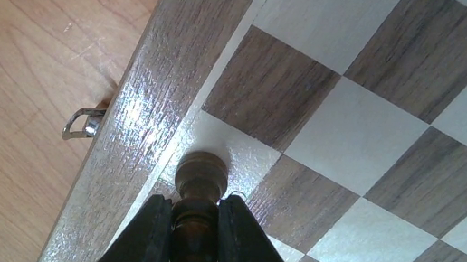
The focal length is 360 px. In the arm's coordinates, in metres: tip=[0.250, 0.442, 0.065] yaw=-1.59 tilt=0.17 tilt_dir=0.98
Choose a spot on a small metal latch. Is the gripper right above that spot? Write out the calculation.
Small metal latch: pixel (96, 114)
Where the gripper would land: (198, 214)
Offset right in the picture ≈ -0.043 m
Offset up in the picture ≈ 0.010 m
Picture right, in the arm's axes = (cos(yaw), sin(yaw)) = (cos(-1.59), sin(-1.59)) = (-0.019, -1.000)
Picture up, in the arm's axes = (-sin(yaw), cos(yaw)) = (1.000, -0.019)
Move = offset right × picture right + offset up × picture up = -0.043 × (-0.019, -1.000) + 0.010 × (1.000, -0.019) = (0.011, 0.043) m
Target = tip + move = (0.250, 0.442) + (0.011, 0.043) = (0.261, 0.485) m
Distance to move = √(0.011² + 0.043²) = 0.044 m
Lined up (within 0.02 m)? 0.044 ≥ 0.02, so no
